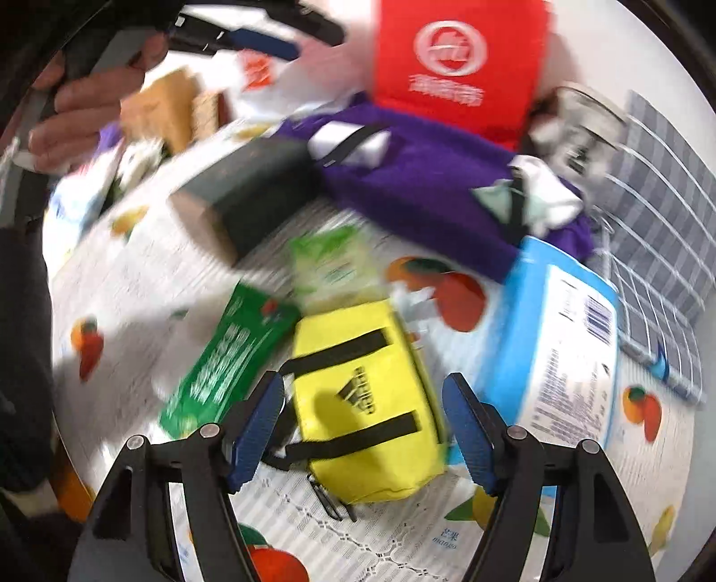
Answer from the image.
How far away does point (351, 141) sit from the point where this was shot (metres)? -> 0.266 m.
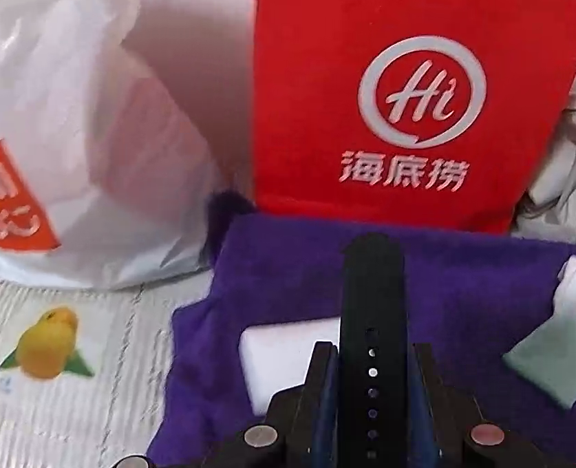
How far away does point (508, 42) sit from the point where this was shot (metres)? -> 0.223 m.
